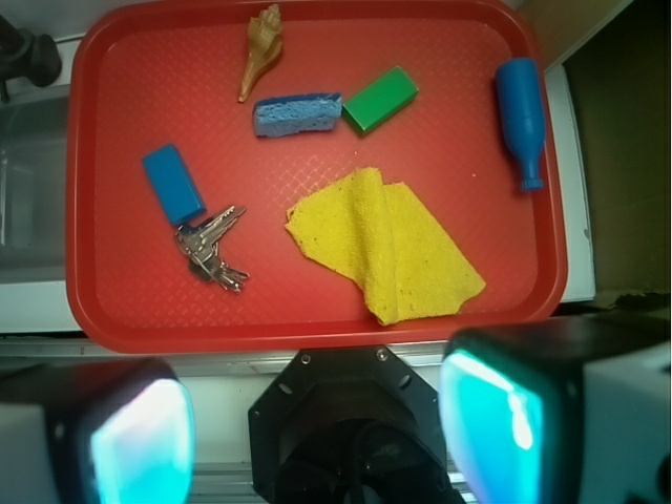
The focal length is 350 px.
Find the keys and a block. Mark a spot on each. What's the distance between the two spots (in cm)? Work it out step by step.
Keys: pixel (210, 247), depth ~ 27.8 cm
Block: pixel (173, 184), depth ~ 27.6 cm
Offset in the image plane ~ 5.9 cm
Depth offset = 27.8 - 27.6 = 0.2 cm
Total distance = sqrt(offset in the image plane**2 + depth offset**2) = sqrt(5.9**2 + 0.2**2) = 5.9 cm
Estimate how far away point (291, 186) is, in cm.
28.9
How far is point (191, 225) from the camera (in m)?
0.285
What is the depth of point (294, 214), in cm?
28.3
